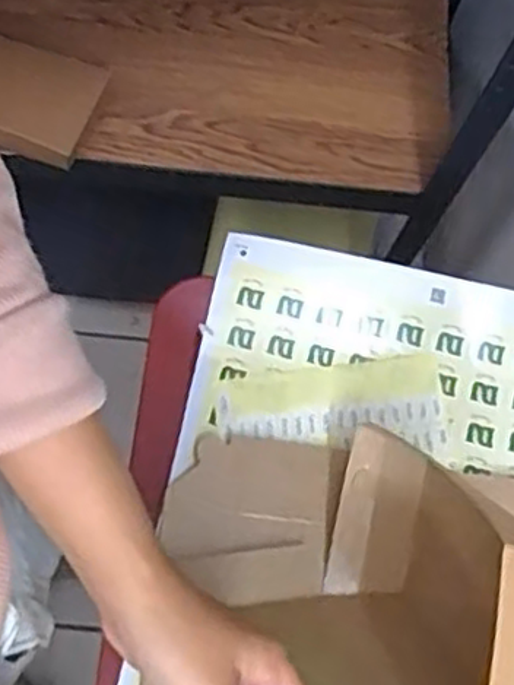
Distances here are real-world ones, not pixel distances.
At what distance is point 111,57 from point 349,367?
482 millimetres

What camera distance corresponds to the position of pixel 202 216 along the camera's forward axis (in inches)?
39.31

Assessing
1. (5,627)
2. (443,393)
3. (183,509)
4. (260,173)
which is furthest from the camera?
(260,173)

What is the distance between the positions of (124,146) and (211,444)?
387mm

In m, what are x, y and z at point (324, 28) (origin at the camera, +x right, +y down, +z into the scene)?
(0.078, -0.357, 0.938)

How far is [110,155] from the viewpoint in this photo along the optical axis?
865mm

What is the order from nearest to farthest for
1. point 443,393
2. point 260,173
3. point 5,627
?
point 5,627, point 443,393, point 260,173

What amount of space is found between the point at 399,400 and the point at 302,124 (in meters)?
0.38

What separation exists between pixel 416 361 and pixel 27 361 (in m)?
0.35

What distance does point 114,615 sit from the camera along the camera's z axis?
38.6 centimetres

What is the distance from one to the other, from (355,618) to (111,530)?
0.23 m

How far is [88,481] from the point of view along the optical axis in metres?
0.38

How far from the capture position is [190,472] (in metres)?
0.60

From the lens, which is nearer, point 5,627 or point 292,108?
point 5,627

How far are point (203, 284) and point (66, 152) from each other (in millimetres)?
252

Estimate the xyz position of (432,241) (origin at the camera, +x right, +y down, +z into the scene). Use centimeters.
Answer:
(19.6, -11.4, 96.0)

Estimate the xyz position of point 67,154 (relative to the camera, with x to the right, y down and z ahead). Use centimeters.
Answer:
(-18.3, -18.1, 80.0)

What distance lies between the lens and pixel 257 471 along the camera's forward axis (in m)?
0.61

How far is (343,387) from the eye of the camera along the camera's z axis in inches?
25.25

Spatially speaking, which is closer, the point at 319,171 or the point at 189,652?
the point at 189,652

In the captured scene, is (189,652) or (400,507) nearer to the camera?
(189,652)

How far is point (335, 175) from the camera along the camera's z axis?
88.4 cm

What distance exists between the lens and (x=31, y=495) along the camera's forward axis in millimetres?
388
